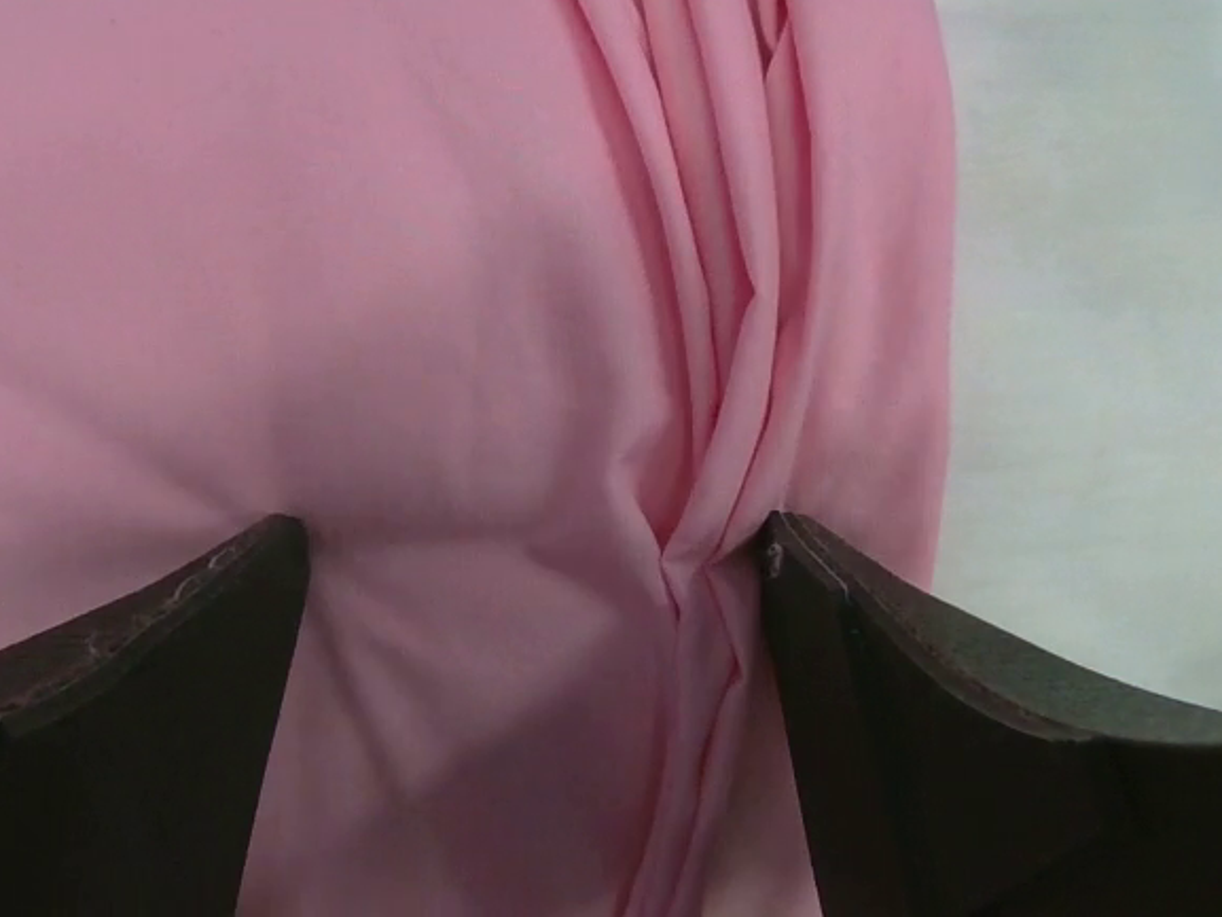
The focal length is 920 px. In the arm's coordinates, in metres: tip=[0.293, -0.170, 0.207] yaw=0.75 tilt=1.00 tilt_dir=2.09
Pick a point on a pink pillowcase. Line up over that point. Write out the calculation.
Pink pillowcase: at (378, 217)
Where the gripper would land: (538, 535)
Gap right in the image ≈ -0.028 m
Gap up in the image ≈ 0.048 m
Image right, in the arm's axes = (cos(yaw), sin(yaw)) = (cos(0.75), sin(0.75)) = (0.732, 0.682)
Image up, in the arm's axes = (-sin(yaw), cos(yaw)) = (-0.682, 0.732)
Move = gap right × image right + gap up × image up = -0.028 × (0.732, 0.682) + 0.048 × (-0.682, 0.732) = (-0.053, 0.016) m
Target = tip + move = (0.293, -0.170) + (-0.053, 0.016) = (0.240, -0.154) m
Distance to move = √((-0.053)² + 0.016²) = 0.055 m
Lined up already (within 0.02 m)? 0.055 ≥ 0.02, so no
